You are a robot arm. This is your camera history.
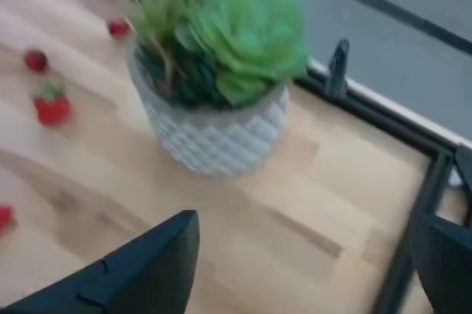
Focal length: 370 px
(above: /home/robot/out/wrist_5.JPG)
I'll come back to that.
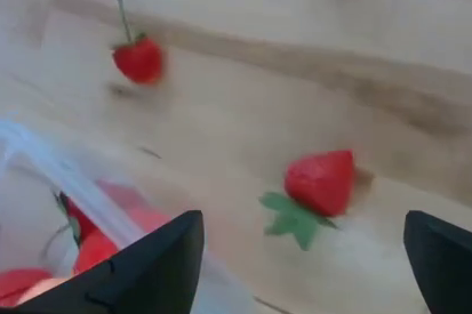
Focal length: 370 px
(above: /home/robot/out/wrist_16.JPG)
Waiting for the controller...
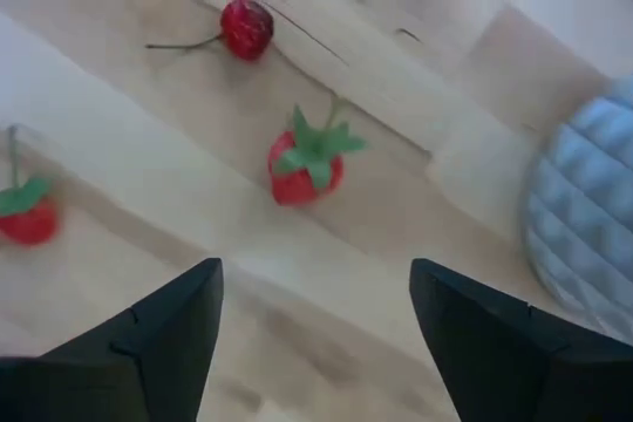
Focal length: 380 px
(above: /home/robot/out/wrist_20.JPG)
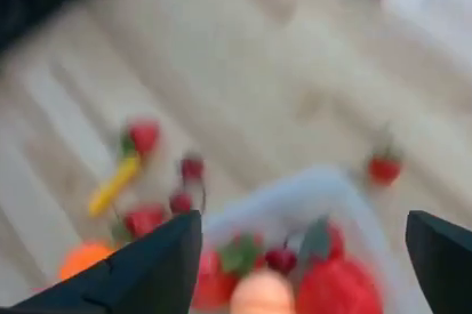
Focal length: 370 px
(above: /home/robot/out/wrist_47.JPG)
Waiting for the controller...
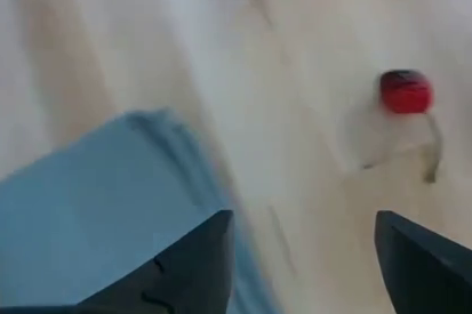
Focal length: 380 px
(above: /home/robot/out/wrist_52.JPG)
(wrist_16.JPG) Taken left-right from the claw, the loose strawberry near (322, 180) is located 0.9 cm to the right.
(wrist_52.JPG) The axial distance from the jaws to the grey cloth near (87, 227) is 4.3 cm.
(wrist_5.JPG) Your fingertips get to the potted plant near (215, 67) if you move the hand 5.4 cm to the left, 2.7 cm up and 16.5 cm forward.
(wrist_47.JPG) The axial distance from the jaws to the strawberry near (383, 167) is 19.1 cm.
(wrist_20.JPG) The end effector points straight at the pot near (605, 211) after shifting 9.8 cm to the right and 0.9 cm up.
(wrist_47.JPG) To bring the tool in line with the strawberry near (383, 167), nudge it right.
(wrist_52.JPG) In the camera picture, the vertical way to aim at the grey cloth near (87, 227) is down.
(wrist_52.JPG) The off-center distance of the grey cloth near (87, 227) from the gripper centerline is 9.3 cm to the left.
